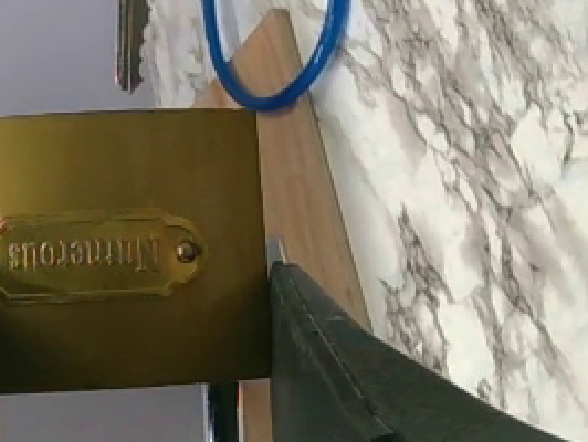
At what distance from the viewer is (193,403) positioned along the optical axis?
84.0 centimetres

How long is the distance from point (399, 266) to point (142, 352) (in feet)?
1.553

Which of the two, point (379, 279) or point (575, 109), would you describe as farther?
point (379, 279)

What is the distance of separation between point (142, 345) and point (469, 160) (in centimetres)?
42.6

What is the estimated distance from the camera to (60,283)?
13.4 centimetres

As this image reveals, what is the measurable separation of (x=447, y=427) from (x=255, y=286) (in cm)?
6.1

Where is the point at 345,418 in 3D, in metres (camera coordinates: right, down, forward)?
(0.005, 0.019, 0.089)

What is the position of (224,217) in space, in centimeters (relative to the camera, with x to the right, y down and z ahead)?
(-1.2, -0.1, 14.1)

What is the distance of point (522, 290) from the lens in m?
0.510

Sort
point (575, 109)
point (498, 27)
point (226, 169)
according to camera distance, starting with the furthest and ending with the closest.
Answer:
point (498, 27), point (575, 109), point (226, 169)

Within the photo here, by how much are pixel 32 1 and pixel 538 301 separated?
2.175 ft

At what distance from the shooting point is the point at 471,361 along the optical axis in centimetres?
54.7

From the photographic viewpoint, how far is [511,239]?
0.516m

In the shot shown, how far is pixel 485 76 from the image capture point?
1.721ft

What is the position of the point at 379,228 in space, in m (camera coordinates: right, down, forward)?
(0.056, 0.005, 0.617)

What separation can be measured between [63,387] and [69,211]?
2.8cm

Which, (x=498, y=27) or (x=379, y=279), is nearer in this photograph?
(x=498, y=27)

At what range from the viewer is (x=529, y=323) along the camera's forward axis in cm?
50.9

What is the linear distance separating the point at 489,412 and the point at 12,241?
0.078 metres

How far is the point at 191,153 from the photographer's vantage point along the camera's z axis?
141mm

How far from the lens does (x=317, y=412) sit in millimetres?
104

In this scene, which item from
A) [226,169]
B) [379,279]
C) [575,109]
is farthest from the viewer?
[379,279]
